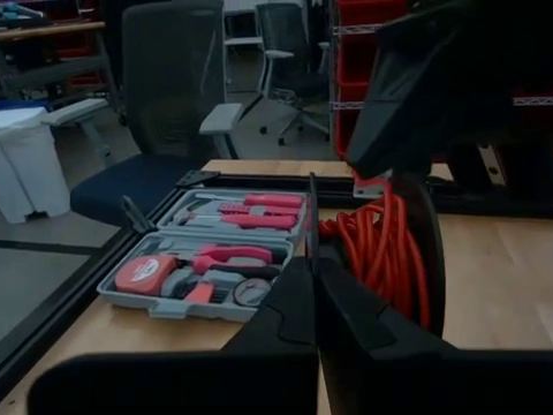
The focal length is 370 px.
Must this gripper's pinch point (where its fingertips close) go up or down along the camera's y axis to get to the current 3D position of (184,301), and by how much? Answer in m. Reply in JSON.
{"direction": "down", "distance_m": 0.078}

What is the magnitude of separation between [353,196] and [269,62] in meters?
2.652

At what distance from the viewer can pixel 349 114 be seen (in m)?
1.869

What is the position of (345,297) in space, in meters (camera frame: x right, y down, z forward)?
(0.015, 0.019, 0.078)

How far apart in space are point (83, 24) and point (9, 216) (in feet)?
6.302

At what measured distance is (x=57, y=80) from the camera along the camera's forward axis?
3240 mm

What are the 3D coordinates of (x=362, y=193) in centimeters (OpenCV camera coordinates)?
(13.4, -2.2, 57.8)

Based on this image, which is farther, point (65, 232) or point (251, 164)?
point (65, 232)

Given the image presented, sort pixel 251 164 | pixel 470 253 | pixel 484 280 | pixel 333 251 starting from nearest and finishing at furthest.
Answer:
pixel 333 251
pixel 484 280
pixel 470 253
pixel 251 164

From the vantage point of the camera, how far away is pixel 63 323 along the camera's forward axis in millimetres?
398

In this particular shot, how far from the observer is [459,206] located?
0.535 m

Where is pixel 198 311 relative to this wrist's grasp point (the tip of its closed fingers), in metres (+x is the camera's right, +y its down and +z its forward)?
(-0.092, 0.087, 0.273)

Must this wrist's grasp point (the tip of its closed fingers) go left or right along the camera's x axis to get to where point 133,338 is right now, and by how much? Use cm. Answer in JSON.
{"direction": "left", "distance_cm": 15.9}

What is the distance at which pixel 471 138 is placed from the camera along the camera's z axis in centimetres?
17.7

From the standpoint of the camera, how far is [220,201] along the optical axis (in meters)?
0.590

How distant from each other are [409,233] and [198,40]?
4.714ft

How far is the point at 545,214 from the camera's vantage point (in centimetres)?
51.1

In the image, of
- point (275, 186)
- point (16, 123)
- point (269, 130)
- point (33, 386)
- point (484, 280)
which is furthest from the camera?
point (269, 130)

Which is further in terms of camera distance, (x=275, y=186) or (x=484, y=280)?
(x=275, y=186)

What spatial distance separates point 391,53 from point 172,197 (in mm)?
486

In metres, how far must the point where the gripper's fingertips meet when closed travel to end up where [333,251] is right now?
0.025

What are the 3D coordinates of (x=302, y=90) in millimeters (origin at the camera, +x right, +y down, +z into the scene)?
(205, -915, 2918)

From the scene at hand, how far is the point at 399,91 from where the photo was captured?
168 mm

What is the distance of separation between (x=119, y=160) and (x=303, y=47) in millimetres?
2133

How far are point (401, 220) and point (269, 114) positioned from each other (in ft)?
12.024

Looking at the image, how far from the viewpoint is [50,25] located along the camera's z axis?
320.4 cm

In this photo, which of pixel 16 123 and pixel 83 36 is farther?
pixel 83 36
